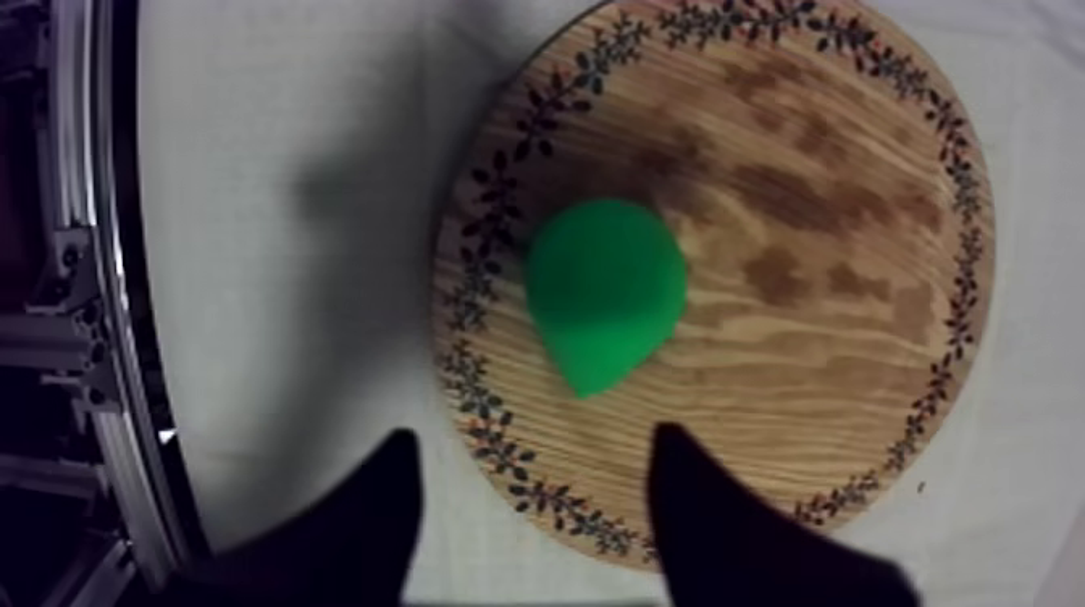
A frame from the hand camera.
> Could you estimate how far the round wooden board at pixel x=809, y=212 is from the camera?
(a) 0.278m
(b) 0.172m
(a)
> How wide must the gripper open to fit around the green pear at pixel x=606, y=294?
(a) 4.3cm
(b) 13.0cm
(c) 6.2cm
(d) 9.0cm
(c)
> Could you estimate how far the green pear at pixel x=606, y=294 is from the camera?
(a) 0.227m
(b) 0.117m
(a)
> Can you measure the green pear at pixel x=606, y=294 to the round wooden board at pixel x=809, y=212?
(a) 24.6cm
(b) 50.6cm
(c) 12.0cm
(c)
